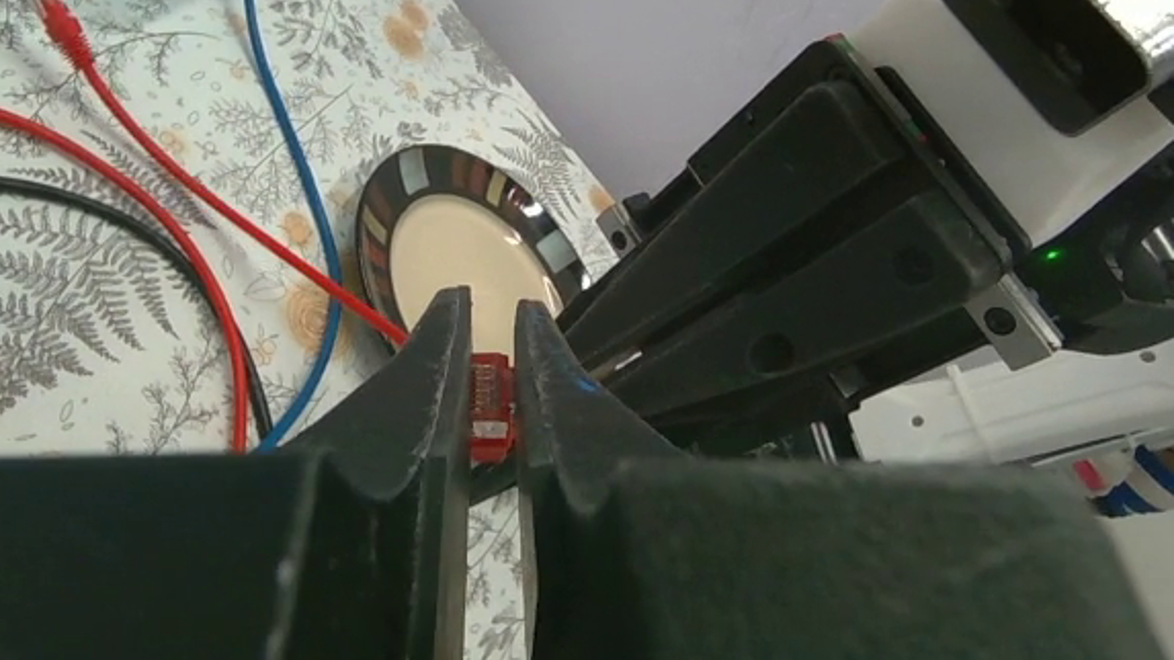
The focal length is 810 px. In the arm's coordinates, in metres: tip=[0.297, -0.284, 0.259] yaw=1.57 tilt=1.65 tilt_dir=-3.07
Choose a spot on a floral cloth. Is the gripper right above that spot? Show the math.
Floral cloth: pixel (29, 333)
Spot straight below the gripper: (18, 632)
Offset right in the image ≈ -0.041 m
Offset up in the image ≈ 0.102 m
Image right, in the arm's axes = (cos(yaw), sin(yaw)) = (cos(1.57), sin(1.57)) = (0.001, 1.000)
Image up, in the arm's axes = (-sin(yaw), cos(yaw)) = (-1.000, 0.001)
Move = offset right · image right + offset up · image up = -0.041 · (0.001, 1.000) + 0.102 · (-1.000, 0.001) = (-0.102, -0.041) m
New position = tip + move = (0.297, -0.284) + (-0.102, -0.041) = (0.195, -0.325) m
Distance to move = √((-0.102)² + (-0.041)²) = 0.110 m
Lined up (within 0.02 m)? 0.110 ≥ 0.02, so no
